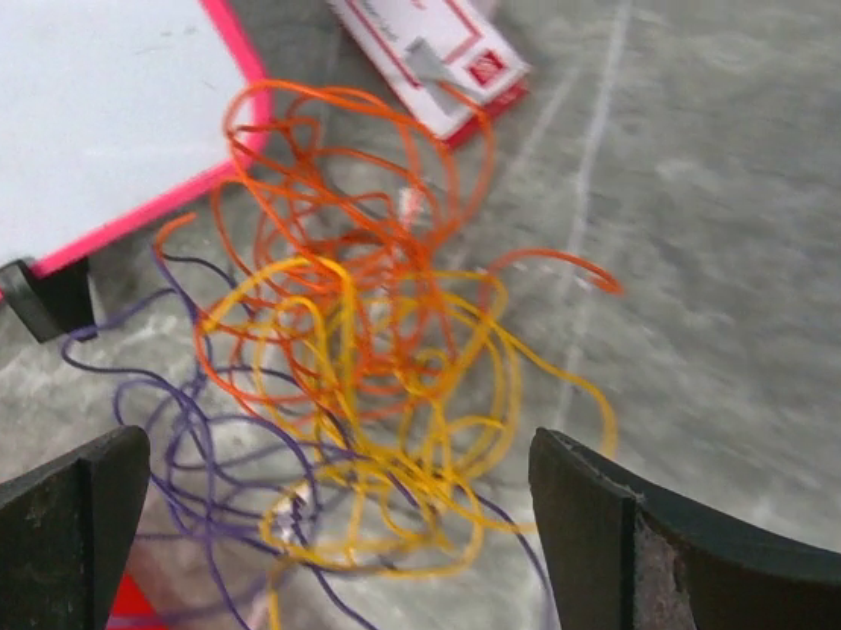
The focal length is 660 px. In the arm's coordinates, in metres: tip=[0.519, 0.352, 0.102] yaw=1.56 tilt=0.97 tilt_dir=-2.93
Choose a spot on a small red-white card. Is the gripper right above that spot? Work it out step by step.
Small red-white card: at (428, 53)
Spot straight below the gripper: (425, 430)
Offset right in the image ≈ 0.008 m
Offset up in the image ≈ 0.126 m
Image right, in the arm's axes = (cos(yaw), sin(yaw)) = (cos(1.56), sin(1.56)) = (0.011, 1.000)
Image up, in the arm's axes = (-sin(yaw), cos(yaw)) = (-1.000, 0.011)
Move = offset right × image right + offset up × image up = 0.008 × (0.011, 1.000) + 0.126 × (-1.000, 0.011) = (-0.126, 0.009) m
Target = tip + move = (0.519, 0.352) + (-0.126, 0.009) = (0.393, 0.361) m
Distance to move = √((-0.126)² + 0.009²) = 0.126 m
Lined up (within 0.02 m)? 0.126 ≥ 0.02, so no
